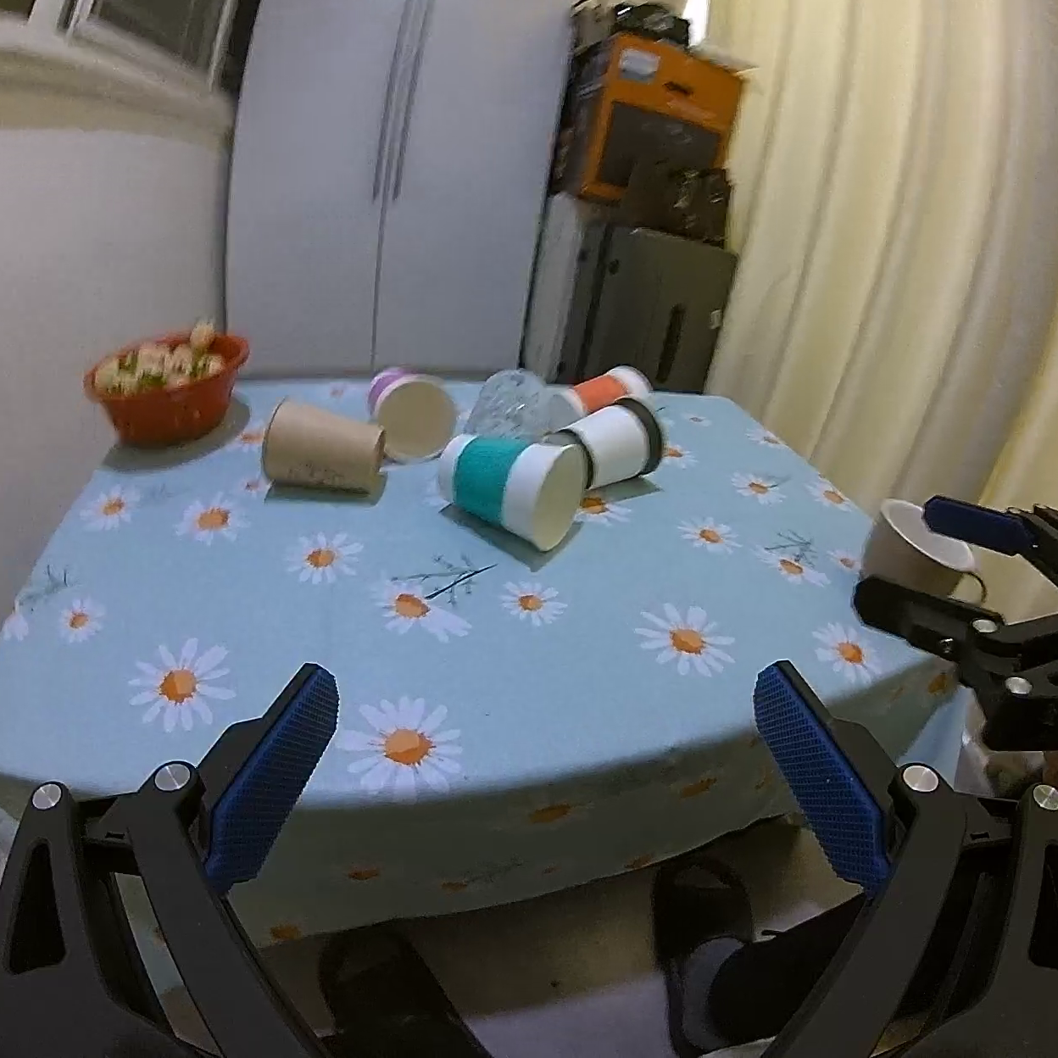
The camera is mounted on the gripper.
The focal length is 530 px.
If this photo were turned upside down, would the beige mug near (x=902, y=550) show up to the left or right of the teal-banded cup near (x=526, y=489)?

left

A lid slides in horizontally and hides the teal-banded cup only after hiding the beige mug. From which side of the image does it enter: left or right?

right

